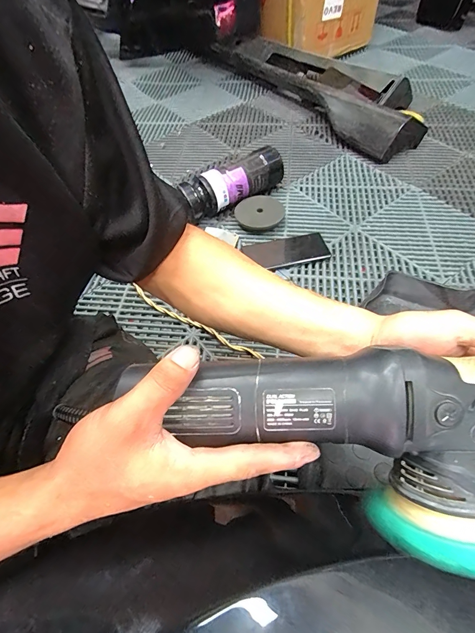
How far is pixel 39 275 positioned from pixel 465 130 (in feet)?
3.504

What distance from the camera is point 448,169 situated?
0.771 m

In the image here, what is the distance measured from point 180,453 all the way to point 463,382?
0.617 ft

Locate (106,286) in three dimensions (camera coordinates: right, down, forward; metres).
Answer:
(-0.239, -0.054, 0.611)

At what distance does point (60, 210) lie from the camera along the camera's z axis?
0.224 m

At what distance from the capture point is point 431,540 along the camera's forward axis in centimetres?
21.2

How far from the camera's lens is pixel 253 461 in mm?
208

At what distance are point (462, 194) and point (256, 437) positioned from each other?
0.767 metres

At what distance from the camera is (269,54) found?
1099mm

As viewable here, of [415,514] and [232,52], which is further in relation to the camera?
[232,52]

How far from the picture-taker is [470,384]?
0.215m

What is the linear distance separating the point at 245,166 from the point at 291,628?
27.80 inches

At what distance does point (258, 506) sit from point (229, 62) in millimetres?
1312

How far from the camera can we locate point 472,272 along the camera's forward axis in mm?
594

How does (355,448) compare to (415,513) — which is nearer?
(415,513)

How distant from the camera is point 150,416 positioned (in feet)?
0.631

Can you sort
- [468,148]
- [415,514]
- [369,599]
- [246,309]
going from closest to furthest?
[369,599] < [415,514] < [246,309] < [468,148]

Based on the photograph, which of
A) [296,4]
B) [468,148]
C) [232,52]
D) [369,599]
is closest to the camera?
[369,599]

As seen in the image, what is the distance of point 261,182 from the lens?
0.706 m

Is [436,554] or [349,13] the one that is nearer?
[436,554]

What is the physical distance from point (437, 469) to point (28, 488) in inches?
10.08

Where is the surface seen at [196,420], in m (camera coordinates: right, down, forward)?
(-0.028, 0.070, 0.221)

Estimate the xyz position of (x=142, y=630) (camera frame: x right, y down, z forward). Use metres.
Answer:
(-0.055, 0.183, 0.189)
